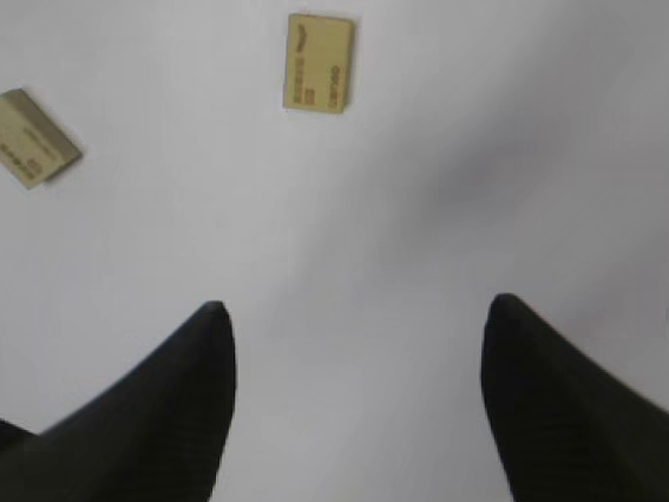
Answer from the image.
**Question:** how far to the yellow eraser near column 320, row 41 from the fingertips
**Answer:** about 11.5 cm

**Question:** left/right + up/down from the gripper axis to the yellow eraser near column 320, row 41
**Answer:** left 1.1 cm and up 4.7 cm

